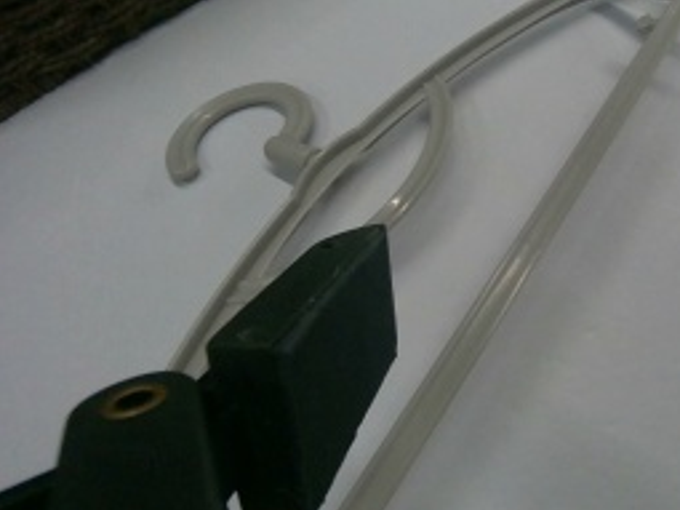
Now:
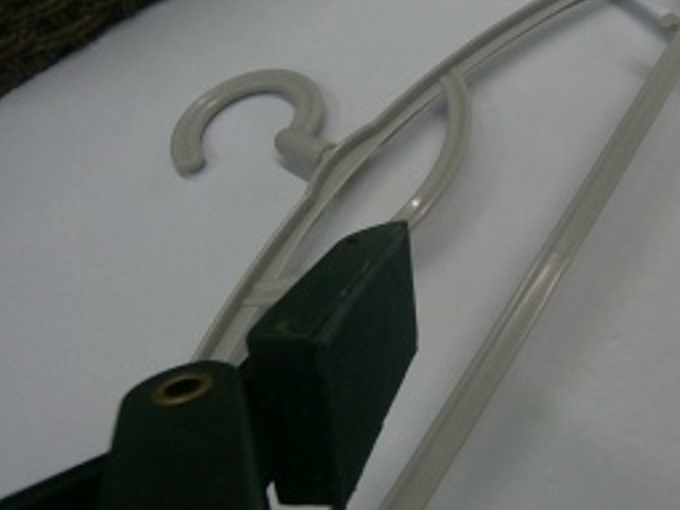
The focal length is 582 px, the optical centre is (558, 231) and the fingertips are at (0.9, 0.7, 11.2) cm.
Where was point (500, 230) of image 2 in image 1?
[477, 229]
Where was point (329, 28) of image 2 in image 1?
[321, 42]
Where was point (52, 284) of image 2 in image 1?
[48, 289]
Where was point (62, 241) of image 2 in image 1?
[60, 248]
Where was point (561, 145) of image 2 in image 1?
[540, 145]
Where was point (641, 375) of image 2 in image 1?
[617, 366]
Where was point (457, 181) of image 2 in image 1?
[437, 182]
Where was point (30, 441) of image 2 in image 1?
[20, 440]
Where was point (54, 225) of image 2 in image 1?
[53, 234]
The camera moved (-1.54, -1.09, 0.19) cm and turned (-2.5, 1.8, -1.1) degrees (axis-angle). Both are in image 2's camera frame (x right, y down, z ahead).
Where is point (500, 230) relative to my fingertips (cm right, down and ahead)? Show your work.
In image 1: (477, 229)
Lens distortion: small
With the camera's turn undone = (477, 229) rotated by (2.5, -1.8, 1.1) degrees = (458, 202)
Parallax in x = 458 - 500 = -42 px
Pixels from centre = 458 - 558 = -100 px
Depth = (focal length × move right - pixels from centre × move ahead) / parallax = (582 × (-1.54) - (-100) × 0.19) / (-42) = (-896.28 - (-19)) / (-42) = -877.28 / (-42) = 20.9 cm
Right of the camera = (x - centre x) × depth / focal length = (500 - 558) × 20.9 / 582 = -2.1 cm
Down from the camera = (y - centre y) × depth / focal length = (230 - 231) × 20.9 / 582 = 0.0 cm
Offset = (right, down, depth) - fingertips = (-2.1, 0.0, 20.9) - (0.9, 0.7, 11.2) = (-3.0, -0.7, 9.7) cm
Between the fingers? no
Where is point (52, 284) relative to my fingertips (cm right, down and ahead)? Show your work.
In image 1: (48, 289)
Lens distortion: small
With the camera's turn undone = (48, 289) rotated by (2.5, -1.8, 1.1) degrees = (16, 255)
Parallax in x = 16 - 52 = -36 px
Pixels from centre = 16 - 558 = -542 px
Depth = (focal length × move right - pixels from centre × move ahead) / parallax = (582 × (-1.54) - (-542) × 0.19) / (-36) = (-896.28 - (-102.98)) / (-36) = -793.3 / (-36) = 22.0 cm
Right of the camera ≈ -19.4 cm
Down from the camera ≈ 2.0 cm
Offset = (right, down, depth) - fingertips = (-19.4, 2.0, 22.0) - (0.9, 0.7, 11.2) = (-20.3, 1.3, 10.8) cm
Between the fingers? no
